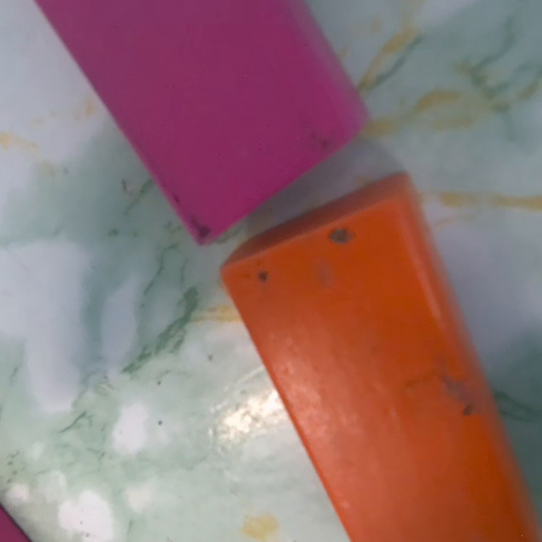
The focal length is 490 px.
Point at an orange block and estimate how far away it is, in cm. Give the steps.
Location: (337, 284)
Edges: (300, 436), (480, 369)
Apparent size = √((480 - 300)² + (436 - 369)²) = 192 px
Actual size ≈ 2.8 cm
Depth = focal length · actual size / apparent size = 490 · 2.8 / 192 = 7.1 cm
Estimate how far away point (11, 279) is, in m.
0.111
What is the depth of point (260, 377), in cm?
9.7
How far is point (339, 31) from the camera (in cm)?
7.0
